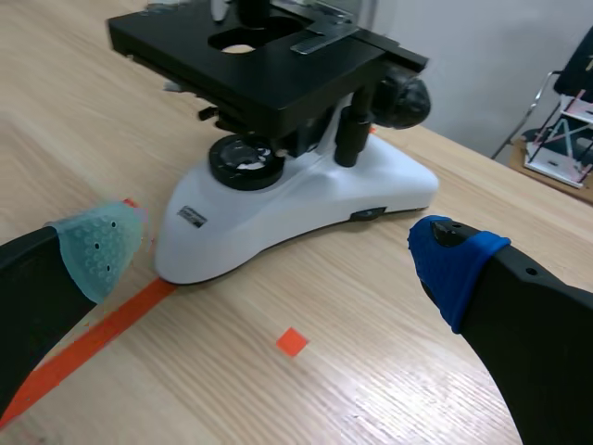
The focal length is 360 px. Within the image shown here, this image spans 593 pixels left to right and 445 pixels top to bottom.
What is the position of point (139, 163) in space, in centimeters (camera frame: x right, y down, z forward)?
(-18.1, -6.3, 40.0)

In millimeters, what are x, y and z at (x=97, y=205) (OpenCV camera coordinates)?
(-200, -15, 352)

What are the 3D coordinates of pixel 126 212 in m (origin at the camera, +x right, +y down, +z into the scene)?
(-0.053, -0.002, 0.108)

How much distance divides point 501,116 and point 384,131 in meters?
1.01

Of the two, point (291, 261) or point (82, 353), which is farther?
point (291, 261)

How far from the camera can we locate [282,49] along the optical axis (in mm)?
218

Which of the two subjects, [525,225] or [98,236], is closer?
[98,236]

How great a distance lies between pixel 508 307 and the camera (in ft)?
0.26

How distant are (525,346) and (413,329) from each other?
249 millimetres

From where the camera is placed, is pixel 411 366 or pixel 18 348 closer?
pixel 18 348

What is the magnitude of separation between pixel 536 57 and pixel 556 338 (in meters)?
1.41

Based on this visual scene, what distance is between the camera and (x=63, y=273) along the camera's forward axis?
3.44 inches

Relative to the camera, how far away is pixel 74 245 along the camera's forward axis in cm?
9.0

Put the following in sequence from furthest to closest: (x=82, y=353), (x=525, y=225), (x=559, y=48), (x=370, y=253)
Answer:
(x=559, y=48)
(x=525, y=225)
(x=370, y=253)
(x=82, y=353)

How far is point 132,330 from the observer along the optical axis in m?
0.27

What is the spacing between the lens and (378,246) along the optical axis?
0.37 m

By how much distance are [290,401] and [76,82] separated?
50.1 cm

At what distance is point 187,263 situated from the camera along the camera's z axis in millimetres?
283

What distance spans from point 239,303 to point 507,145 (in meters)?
1.27

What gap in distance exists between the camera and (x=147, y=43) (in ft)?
0.67

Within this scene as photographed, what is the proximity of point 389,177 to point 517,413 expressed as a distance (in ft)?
1.00

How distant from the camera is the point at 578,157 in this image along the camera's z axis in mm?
1046

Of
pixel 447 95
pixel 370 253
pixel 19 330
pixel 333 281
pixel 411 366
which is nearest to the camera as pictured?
pixel 19 330
